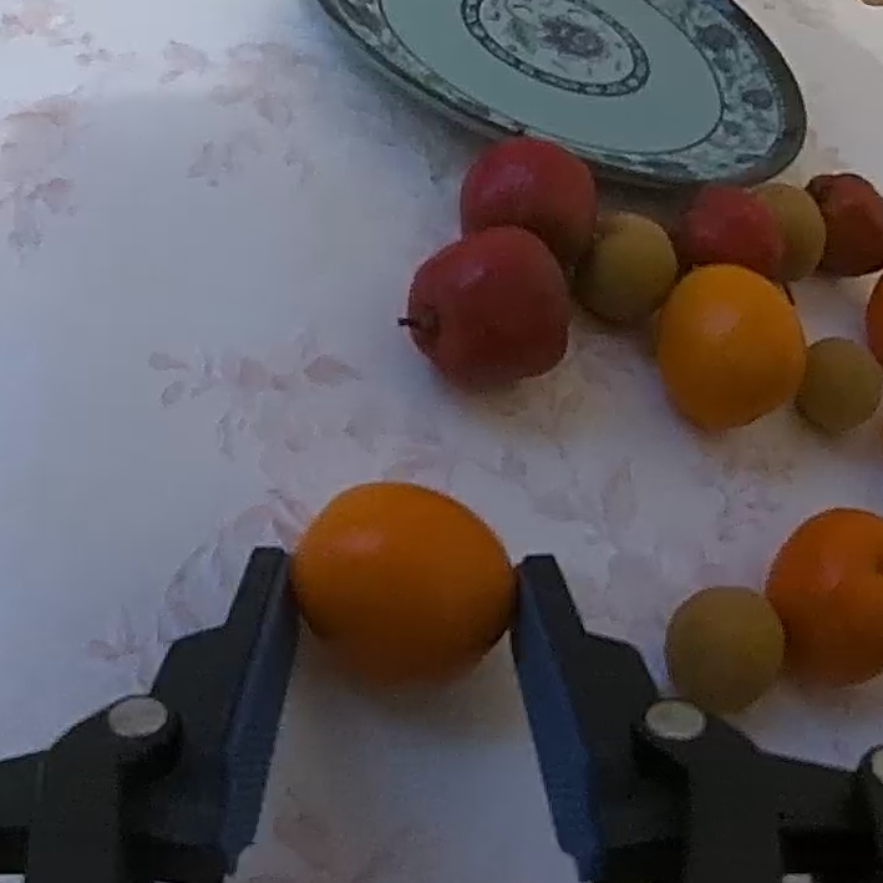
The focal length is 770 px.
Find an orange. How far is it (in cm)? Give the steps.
Location: (402, 559)
Edge pixels: (325, 508), (479, 662)
Span in pixels = √((479 - 325)² + (662 - 508)²) = 218 px
True span ≈ 3.3 cm
Depth = focal length × true span / span in pixels = 770 × 3.3 / 218 = 11.7 cm
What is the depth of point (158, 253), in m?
0.16
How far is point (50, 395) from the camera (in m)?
0.14
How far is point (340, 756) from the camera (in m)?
0.12
